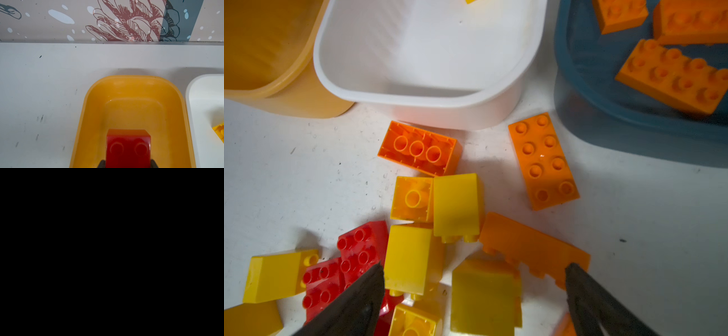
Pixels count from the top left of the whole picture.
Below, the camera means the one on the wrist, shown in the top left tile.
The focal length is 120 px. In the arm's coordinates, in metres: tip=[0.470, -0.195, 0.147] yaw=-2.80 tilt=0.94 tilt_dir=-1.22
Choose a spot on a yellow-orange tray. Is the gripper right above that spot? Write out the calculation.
Yellow-orange tray: pixel (86, 107)
Going straight down, the gripper lands at: (126, 164)
Offset right in the image ≈ -0.066 m
Offset up in the image ≈ 0.077 m
Image right, in the arm's axes = (cos(yaw), sin(yaw)) = (cos(-2.80), sin(-2.80)) = (-0.942, -0.335)
Image up, in the arm's axes = (-sin(yaw), cos(yaw)) = (0.335, -0.942)
Move = offset right * image right + offset up * image up = -0.066 * (-0.942, -0.335) + 0.077 * (0.335, -0.942) = (0.088, -0.050) m
Target = tip + move = (0.470, -0.195) + (0.088, -0.050) = (0.558, -0.245) m
Distance to move = sqrt(0.088^2 + (-0.050)^2) = 0.101 m
Lined up (within 0.02 m)? 0.101 >= 0.02, so no
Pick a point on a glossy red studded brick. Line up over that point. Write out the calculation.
Glossy red studded brick: pixel (128, 159)
Going straight down, the gripper lands at: (126, 164)
Offset right in the image ≈ 0.001 m
Offset up in the image ≈ 0.003 m
Image right, in the arm's axes = (cos(yaw), sin(yaw)) = (cos(-2.80), sin(-2.80)) = (-0.942, -0.335)
Image up, in the arm's axes = (-sin(yaw), cos(yaw)) = (0.335, -0.942)
Move = offset right * image right + offset up * image up = 0.001 * (-0.942, -0.335) + 0.003 * (0.335, -0.942) = (0.000, -0.003) m
Target = tip + move = (0.470, -0.195) + (0.000, -0.003) = (0.470, -0.198) m
Distance to move = sqrt(0.000^2 + (-0.003)^2) = 0.003 m
Lined up before the move (within 0.02 m)? 0.003 < 0.02, so yes
